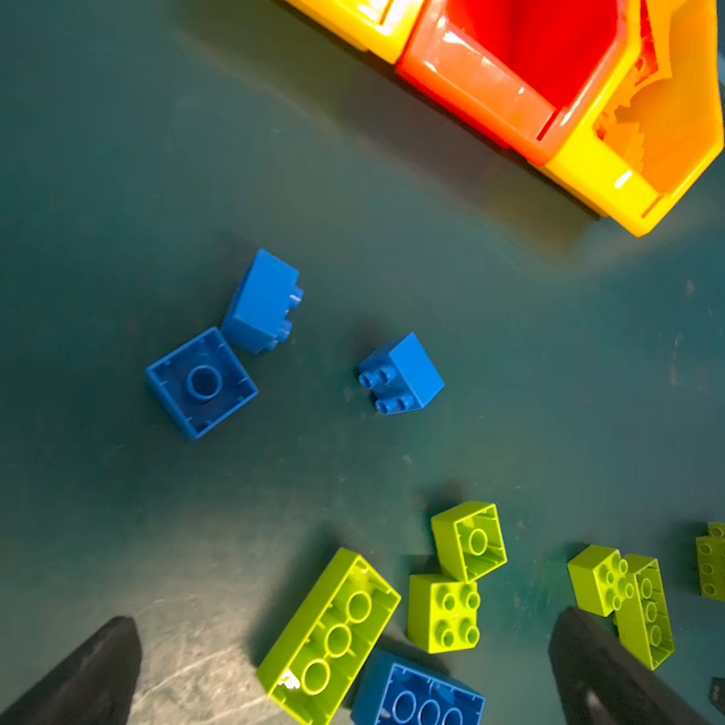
Swiping on a touchscreen showing this image from the overturned blue brick at pixel (200, 382) straight over to the lone blue brick at pixel (401, 373), would the swipe go right or left? right
Is the pixel column number of the overturned blue brick at pixel (200, 382) lower than that of the image's centre column? yes
In a copy of this image mirrored left-to-right, is the tipped blue brick at pixel (264, 301) to the left or right of the lone blue brick at pixel (401, 373)? right
